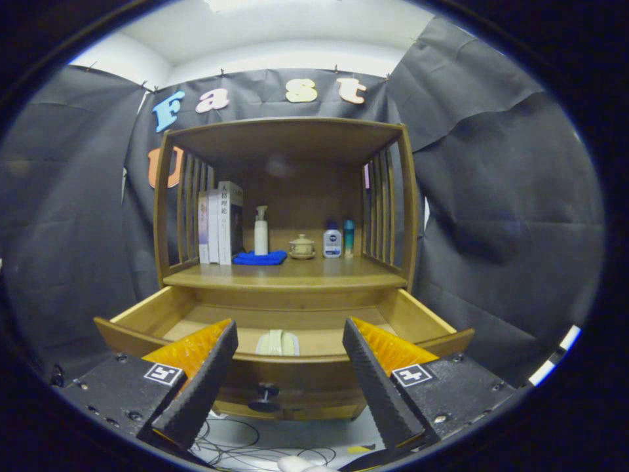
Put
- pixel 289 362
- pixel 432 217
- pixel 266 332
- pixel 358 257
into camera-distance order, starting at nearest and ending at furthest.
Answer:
pixel 289 362 → pixel 266 332 → pixel 358 257 → pixel 432 217

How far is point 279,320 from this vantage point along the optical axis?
17.86 inches

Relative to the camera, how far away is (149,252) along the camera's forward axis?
96.1 centimetres

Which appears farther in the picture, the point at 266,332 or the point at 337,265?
the point at 337,265

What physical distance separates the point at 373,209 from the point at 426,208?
1.916 ft

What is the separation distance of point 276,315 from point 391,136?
57.5cm

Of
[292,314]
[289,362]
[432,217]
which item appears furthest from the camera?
[432,217]

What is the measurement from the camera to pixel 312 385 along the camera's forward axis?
18.7cm

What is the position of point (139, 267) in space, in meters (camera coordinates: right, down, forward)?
(-1.050, 0.220, 0.930)

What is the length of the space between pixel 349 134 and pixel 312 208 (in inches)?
13.55

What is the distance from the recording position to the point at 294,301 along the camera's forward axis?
502mm

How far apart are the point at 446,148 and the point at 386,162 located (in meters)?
0.545

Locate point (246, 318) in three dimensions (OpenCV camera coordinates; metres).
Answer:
(-0.159, 0.227, 0.448)

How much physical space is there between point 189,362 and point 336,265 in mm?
520

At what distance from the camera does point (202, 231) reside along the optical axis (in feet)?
1.825

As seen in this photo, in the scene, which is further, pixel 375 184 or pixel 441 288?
pixel 441 288

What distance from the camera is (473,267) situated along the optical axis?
670 millimetres

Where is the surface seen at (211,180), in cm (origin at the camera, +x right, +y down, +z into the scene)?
(-35.7, -22.7, 65.7)

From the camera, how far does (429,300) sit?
0.912 meters

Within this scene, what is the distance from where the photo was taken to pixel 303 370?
18.0 cm

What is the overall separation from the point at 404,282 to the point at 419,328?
4.85 inches

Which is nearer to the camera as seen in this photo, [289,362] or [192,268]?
[289,362]

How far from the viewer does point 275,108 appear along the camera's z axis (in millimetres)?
1006
